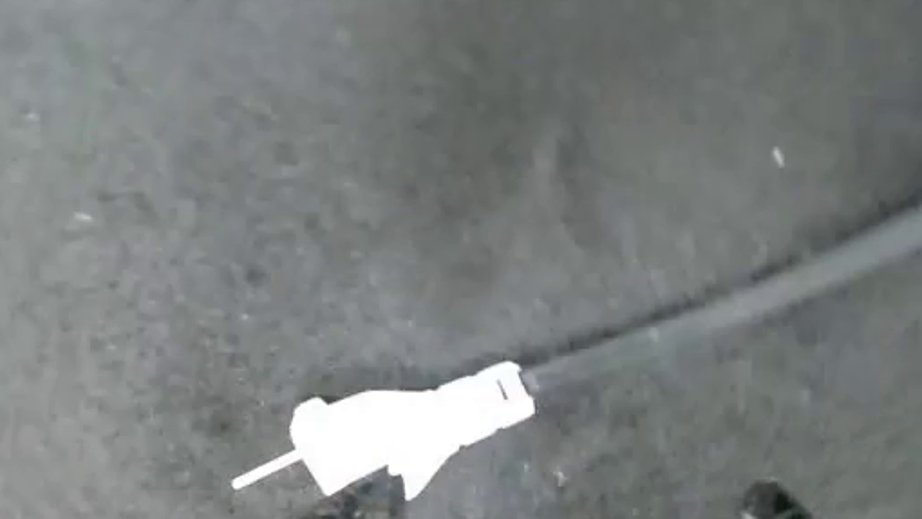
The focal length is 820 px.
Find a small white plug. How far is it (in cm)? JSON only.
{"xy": [398, 431], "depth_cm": 14.7}
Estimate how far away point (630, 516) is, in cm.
15.9
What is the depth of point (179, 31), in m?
0.112
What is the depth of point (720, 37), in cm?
11.2
